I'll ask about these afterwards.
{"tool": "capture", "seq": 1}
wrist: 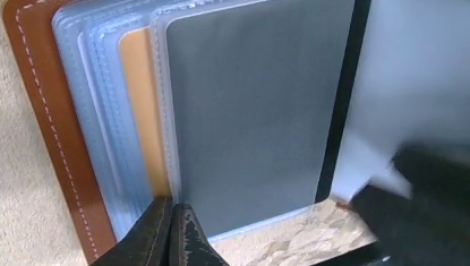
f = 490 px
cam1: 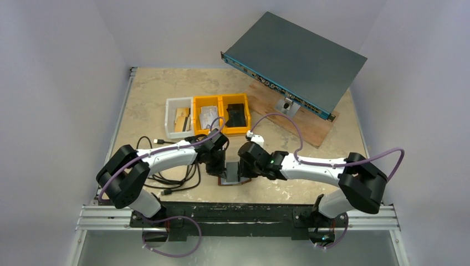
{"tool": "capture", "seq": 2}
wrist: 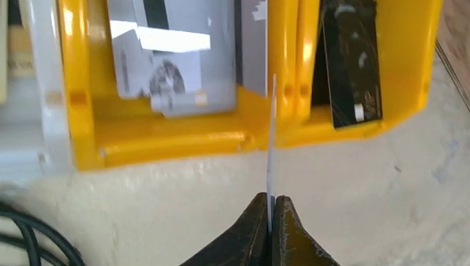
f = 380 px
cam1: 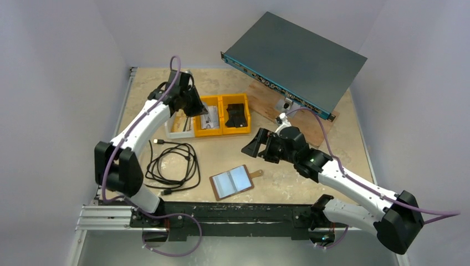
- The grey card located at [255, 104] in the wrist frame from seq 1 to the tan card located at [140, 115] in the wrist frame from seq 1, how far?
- 1.3 inches or so.
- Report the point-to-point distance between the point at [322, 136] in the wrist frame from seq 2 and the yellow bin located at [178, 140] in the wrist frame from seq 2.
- The distance is about 4.4 inches.
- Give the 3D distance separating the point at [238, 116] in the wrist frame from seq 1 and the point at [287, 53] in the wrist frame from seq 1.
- Around 0.9 inches.
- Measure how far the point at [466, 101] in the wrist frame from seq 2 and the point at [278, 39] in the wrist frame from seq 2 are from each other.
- About 12.0 inches.
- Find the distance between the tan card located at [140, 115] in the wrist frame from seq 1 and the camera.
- 4.9 inches, roughly.
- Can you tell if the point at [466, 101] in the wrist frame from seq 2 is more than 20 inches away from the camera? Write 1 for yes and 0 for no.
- 0
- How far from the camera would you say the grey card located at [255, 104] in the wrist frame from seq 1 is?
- Maybe 5.3 inches.
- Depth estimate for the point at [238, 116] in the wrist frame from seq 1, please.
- 5.4 inches from the camera.
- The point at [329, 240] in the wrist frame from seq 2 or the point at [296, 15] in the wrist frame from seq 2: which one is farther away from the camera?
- The more distant is the point at [329, 240] in the wrist frame from seq 2.
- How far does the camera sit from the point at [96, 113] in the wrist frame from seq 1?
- I'd say 4.9 inches.
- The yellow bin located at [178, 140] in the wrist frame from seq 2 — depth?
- Estimated at 9.9 inches.
